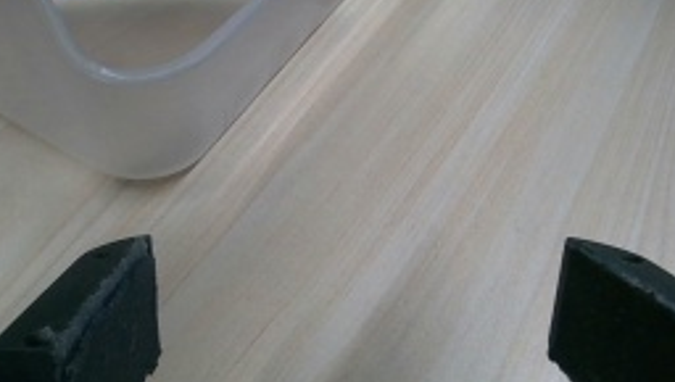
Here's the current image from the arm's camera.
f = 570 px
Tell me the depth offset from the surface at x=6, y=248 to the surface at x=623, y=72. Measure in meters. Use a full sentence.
How much farther the surface at x=623, y=72 is than the surface at x=6, y=248 from the camera: 0.08 meters.
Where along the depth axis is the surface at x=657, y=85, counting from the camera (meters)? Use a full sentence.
Measured from the camera, the surface at x=657, y=85 is 0.23 meters away.
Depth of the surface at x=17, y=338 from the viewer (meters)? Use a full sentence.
The camera is separated from the surface at x=17, y=338 by 0.06 meters.
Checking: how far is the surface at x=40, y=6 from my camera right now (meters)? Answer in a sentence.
The camera's distance to the surface at x=40, y=6 comes out to 0.10 meters.
